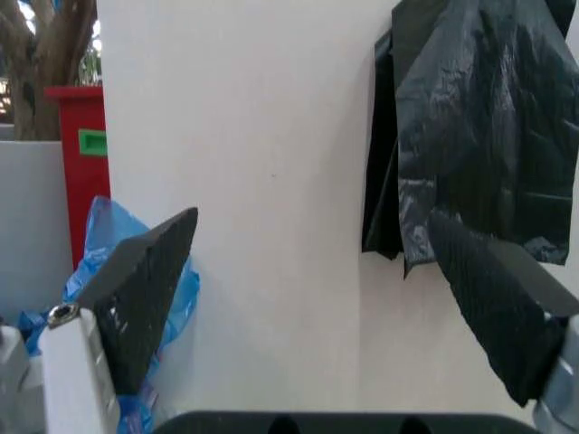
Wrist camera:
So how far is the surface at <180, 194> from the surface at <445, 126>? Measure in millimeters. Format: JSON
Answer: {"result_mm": 490}
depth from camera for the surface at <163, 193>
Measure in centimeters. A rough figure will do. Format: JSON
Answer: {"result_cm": 61}
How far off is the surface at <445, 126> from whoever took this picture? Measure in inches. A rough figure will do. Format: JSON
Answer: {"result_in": 15}
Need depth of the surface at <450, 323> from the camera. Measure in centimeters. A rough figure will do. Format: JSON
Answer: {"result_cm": 59}
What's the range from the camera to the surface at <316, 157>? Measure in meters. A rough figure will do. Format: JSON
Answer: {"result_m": 0.56}
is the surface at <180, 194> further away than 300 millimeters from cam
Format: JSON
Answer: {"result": true}
